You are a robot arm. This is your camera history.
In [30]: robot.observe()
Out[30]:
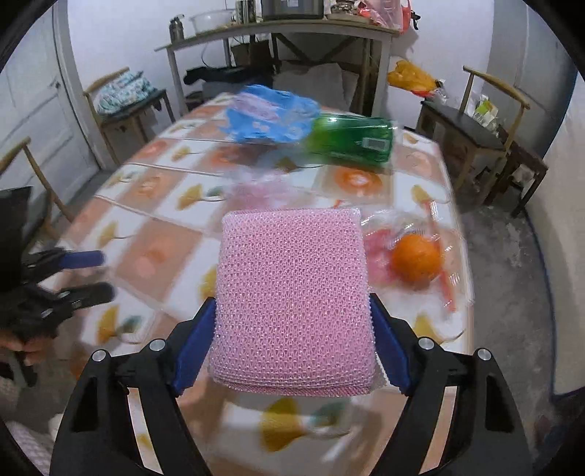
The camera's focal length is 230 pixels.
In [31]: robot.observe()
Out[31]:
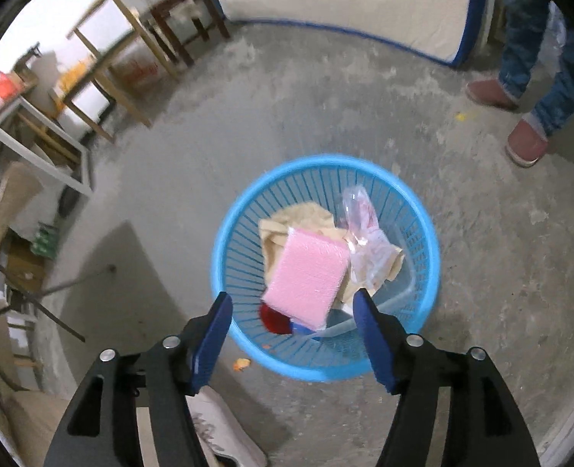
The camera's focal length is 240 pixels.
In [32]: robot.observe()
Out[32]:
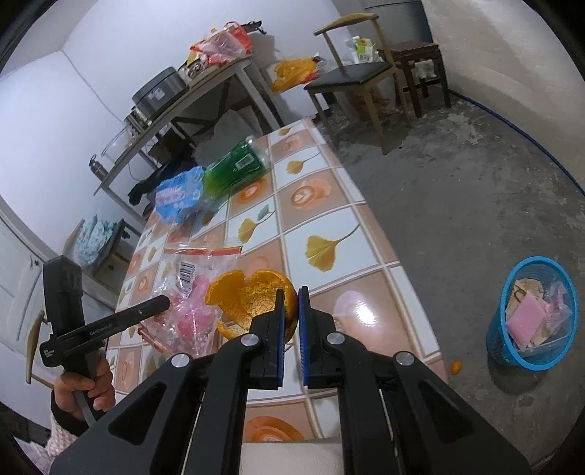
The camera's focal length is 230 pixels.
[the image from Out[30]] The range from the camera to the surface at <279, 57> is 60.0 in.
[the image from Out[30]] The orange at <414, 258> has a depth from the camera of 6.8 in.
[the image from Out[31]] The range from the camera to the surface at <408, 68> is 21.8 in.
